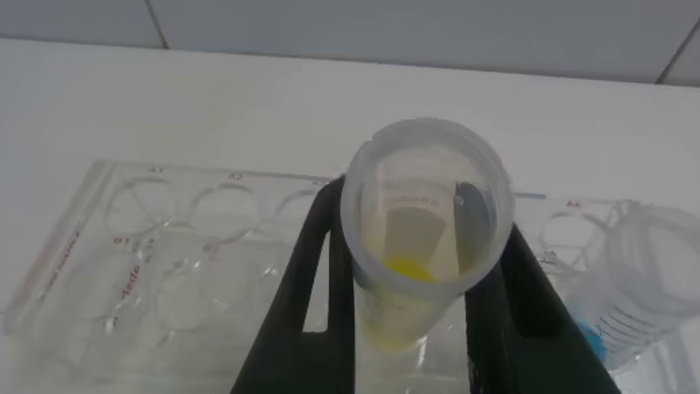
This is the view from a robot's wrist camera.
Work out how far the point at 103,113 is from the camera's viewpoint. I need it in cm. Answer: 34.2
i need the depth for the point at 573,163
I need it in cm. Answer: 29.3
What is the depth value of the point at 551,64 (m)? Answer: 0.342
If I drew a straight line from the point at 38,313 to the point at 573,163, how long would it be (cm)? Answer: 33.7
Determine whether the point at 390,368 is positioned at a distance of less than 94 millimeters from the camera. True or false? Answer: False.
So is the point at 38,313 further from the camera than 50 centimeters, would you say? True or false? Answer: False.
